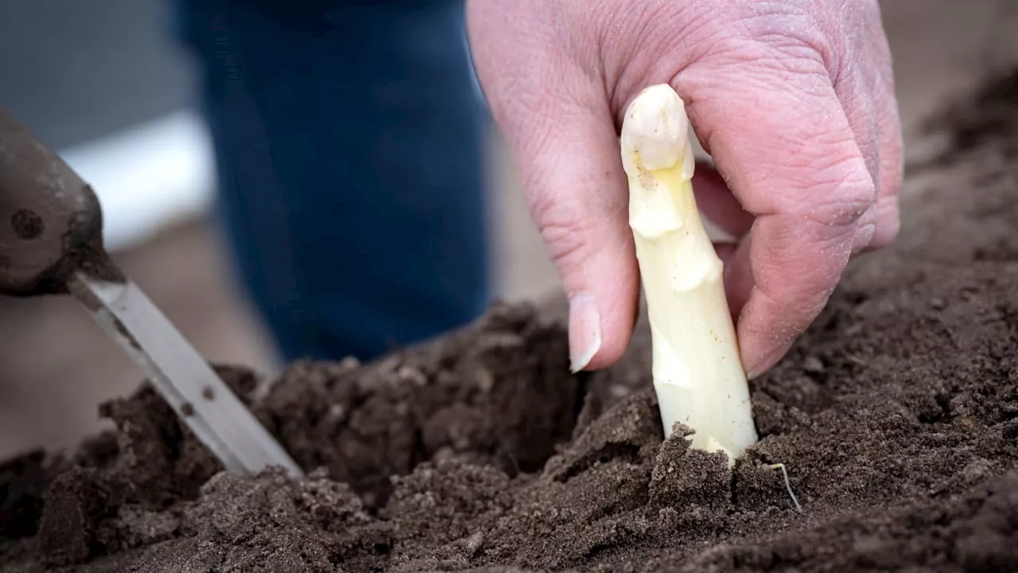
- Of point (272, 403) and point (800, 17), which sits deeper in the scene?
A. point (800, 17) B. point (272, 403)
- B. point (272, 403)
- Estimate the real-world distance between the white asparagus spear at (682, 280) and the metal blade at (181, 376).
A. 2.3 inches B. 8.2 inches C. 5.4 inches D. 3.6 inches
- C. 5.4 inches
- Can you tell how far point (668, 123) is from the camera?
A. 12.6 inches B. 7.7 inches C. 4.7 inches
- A. 12.6 inches
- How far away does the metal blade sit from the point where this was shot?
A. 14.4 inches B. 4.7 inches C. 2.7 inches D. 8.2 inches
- A. 14.4 inches
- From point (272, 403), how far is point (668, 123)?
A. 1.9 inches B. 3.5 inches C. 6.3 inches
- C. 6.3 inches
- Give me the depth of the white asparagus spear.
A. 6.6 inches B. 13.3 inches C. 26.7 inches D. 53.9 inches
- B. 13.3 inches
